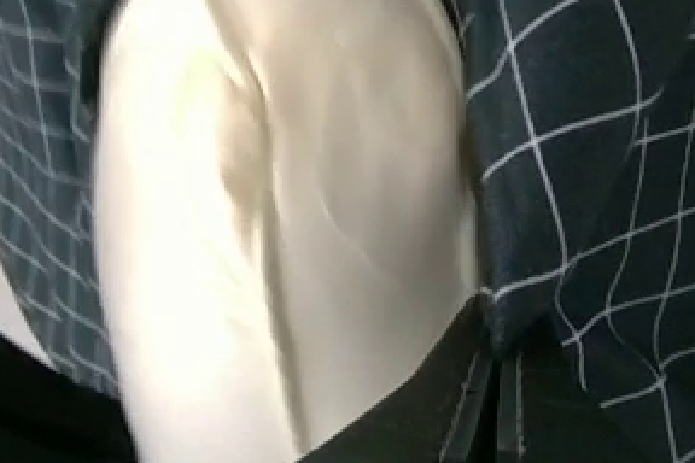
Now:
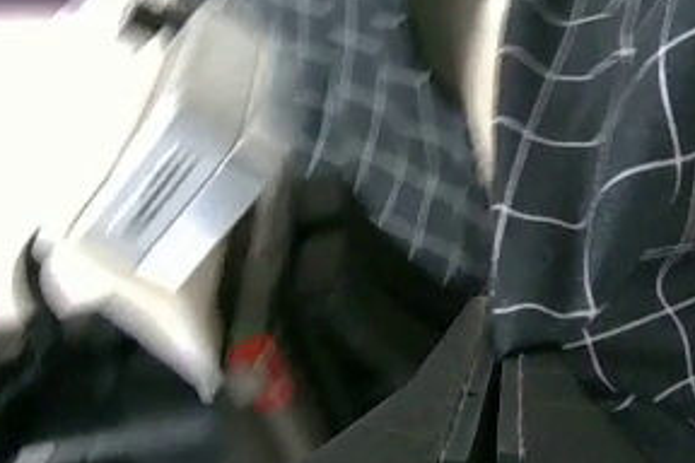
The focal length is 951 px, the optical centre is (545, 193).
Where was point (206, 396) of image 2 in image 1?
out of view
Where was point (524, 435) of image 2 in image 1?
on the gripper
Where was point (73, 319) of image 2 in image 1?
out of view
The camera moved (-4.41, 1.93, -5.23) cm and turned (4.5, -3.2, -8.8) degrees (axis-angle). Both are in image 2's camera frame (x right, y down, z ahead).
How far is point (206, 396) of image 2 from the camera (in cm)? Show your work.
Match in image 1: out of view, so can't triangulate
Depth by eye: about 21.3 cm
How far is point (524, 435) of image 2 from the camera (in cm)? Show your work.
Match in image 1: it moves with the camera, so can't triangulate
Depth by eye: about 8.9 cm
